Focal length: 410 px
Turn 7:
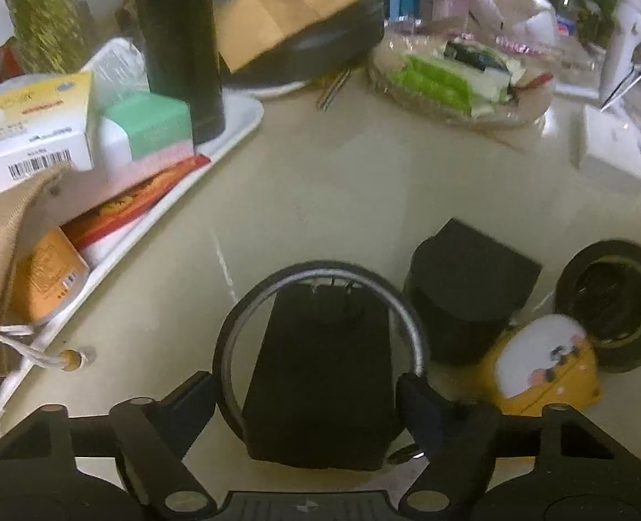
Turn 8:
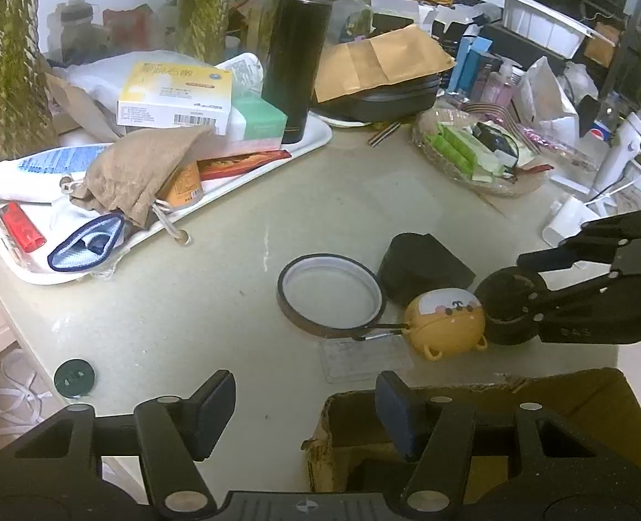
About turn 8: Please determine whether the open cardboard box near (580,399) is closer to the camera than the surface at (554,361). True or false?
True.
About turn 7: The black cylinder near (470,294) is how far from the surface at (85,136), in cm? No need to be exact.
22 cm.
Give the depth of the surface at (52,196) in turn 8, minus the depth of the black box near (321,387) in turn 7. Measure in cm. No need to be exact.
19 cm.
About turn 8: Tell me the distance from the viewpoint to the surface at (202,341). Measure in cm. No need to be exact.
29 cm.
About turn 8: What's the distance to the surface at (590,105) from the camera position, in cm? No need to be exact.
92 cm.
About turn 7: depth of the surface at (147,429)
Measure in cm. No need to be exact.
8 cm.
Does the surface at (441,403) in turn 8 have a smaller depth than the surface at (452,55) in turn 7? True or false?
True.
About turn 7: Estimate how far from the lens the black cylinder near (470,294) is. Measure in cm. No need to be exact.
18 cm.
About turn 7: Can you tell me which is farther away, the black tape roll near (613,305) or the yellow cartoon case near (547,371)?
The black tape roll.
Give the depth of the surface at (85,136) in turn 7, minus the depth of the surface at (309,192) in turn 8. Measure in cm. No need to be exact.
-25 cm.
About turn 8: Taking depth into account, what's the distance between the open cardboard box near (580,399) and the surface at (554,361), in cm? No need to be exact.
9 cm.
